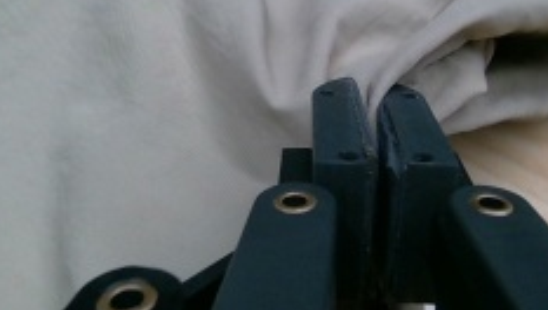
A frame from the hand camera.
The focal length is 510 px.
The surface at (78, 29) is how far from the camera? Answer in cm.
15 centimeters
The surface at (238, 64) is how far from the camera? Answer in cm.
13 centimeters
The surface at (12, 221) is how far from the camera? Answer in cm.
12 centimeters
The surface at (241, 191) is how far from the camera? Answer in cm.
11 centimeters
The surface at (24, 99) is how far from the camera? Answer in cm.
14 centimeters
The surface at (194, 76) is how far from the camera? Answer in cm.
13 centimeters
